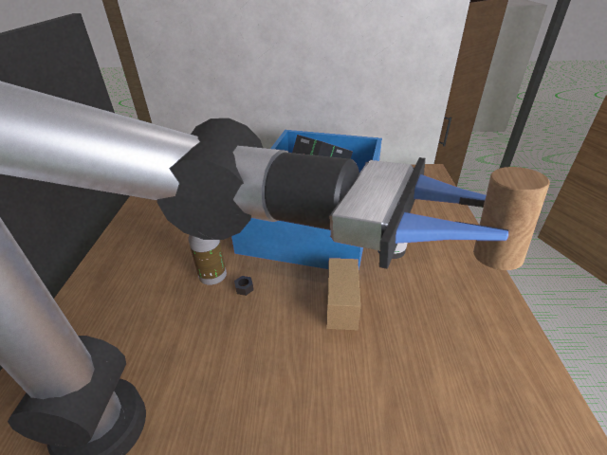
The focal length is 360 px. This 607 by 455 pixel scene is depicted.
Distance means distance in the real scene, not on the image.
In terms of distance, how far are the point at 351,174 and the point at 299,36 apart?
2.664 feet

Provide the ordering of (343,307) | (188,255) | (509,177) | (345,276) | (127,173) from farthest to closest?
(188,255), (345,276), (343,307), (127,173), (509,177)

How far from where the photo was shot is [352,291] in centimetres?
59.3

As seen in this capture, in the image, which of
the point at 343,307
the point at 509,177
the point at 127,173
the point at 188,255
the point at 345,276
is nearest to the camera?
the point at 509,177

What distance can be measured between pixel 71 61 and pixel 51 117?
2.407 feet

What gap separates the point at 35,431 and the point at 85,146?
0.337 meters

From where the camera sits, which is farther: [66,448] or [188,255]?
[188,255]

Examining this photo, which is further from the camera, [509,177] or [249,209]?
[249,209]

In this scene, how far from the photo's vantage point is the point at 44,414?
367mm

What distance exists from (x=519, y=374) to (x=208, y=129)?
0.550 metres

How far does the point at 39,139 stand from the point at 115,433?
37.8cm

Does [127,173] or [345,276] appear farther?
[345,276]

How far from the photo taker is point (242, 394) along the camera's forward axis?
52.2 centimetres

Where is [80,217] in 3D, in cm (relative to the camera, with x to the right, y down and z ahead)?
(-52.4, -2.3, 85.1)

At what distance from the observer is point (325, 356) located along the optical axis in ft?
1.862

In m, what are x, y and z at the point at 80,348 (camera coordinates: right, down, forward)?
(-0.241, 0.130, 0.391)

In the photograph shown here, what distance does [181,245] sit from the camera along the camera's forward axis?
0.790m

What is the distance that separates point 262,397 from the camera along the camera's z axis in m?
0.518

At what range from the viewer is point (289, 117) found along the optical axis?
1.091 m

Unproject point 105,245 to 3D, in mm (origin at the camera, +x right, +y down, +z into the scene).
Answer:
(-433, 38, 795)

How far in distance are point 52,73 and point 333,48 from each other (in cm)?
66.2

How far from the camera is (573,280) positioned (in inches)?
63.80

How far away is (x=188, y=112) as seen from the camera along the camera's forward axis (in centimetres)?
108.9
